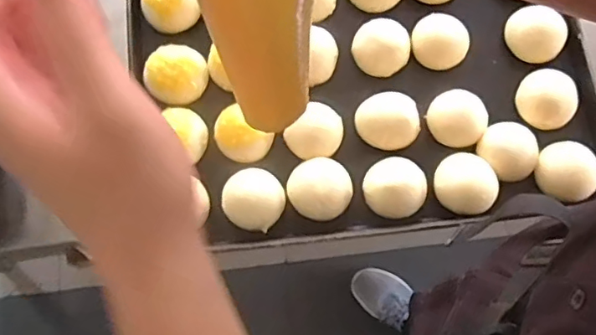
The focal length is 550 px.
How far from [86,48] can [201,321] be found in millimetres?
128

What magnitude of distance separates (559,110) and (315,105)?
30.8cm

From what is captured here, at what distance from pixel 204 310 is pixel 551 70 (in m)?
0.614

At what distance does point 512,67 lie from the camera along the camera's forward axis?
0.749m

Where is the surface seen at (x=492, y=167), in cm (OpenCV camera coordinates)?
(24.6, 0.1, 69.4)

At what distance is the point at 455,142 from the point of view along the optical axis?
713 mm

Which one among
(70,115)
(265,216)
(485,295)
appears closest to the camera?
(70,115)

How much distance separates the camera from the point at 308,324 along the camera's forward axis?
1.586 metres

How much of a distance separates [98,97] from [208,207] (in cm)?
46.3

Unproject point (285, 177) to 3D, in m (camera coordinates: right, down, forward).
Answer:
(-0.015, 0.012, 0.690)

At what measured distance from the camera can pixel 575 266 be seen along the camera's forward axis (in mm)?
308

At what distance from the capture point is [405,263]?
151.6cm

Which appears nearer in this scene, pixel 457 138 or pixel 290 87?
pixel 290 87

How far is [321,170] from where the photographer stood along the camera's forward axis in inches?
26.70

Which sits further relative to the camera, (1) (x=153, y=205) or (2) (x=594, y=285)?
(2) (x=594, y=285)

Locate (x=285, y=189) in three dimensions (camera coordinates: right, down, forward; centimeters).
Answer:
(-1.6, 2.8, 68.2)

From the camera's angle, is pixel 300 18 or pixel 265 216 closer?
pixel 300 18

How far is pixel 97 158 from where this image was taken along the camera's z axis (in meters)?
0.217

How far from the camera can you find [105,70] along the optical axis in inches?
8.79

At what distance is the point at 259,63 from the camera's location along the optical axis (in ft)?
1.009

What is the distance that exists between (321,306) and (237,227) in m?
1.001

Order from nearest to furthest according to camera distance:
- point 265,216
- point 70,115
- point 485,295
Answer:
point 70,115 < point 485,295 < point 265,216

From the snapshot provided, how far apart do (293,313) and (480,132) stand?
1.034 meters
